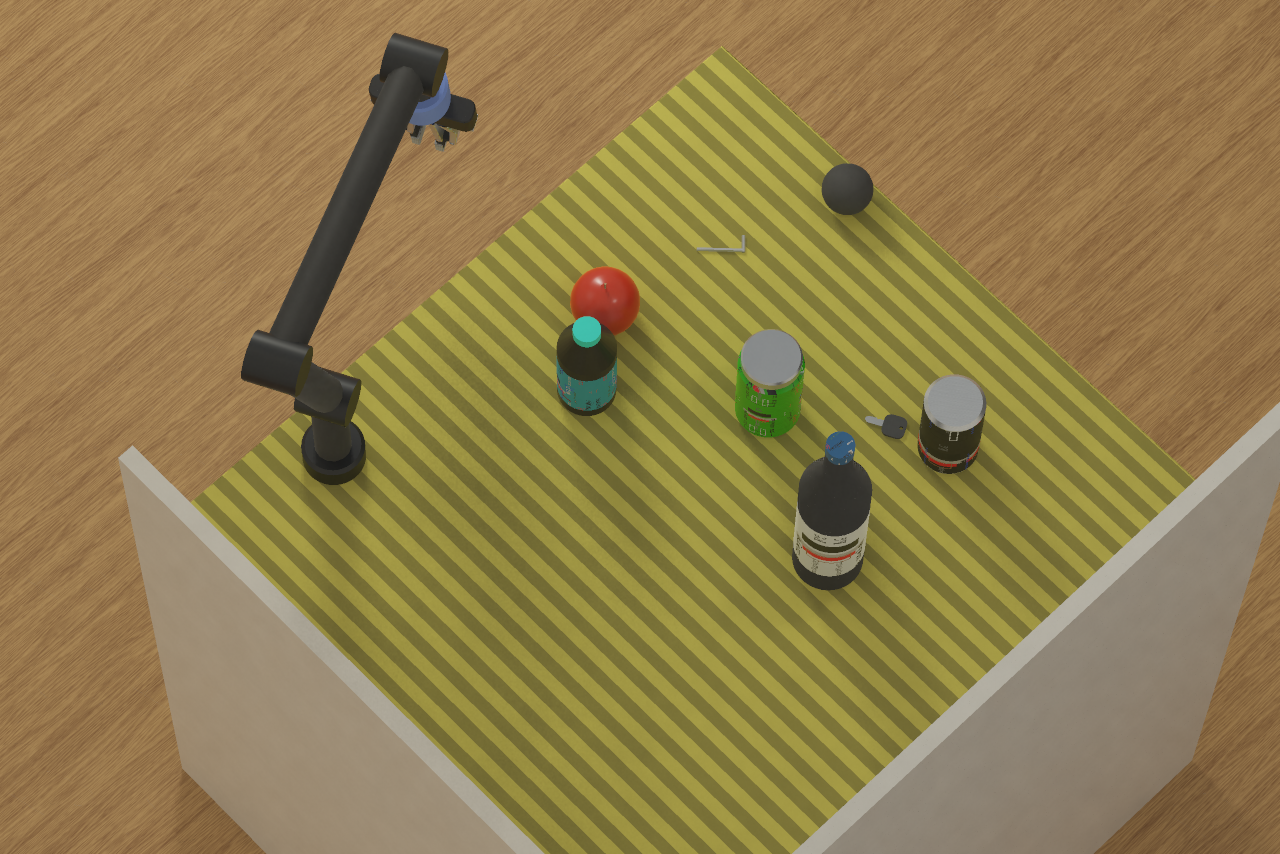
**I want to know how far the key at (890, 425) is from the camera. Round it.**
Around 5.6m.

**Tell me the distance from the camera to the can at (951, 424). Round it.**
5.5m or so.

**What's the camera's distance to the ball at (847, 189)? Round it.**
About 5.6m.

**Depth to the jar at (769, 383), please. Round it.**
5.5m or so.

